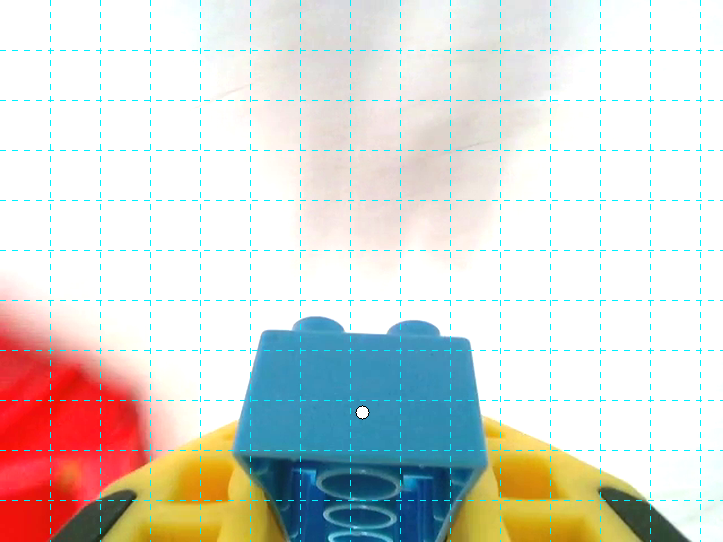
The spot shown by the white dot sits 6 centimetres from the camera.
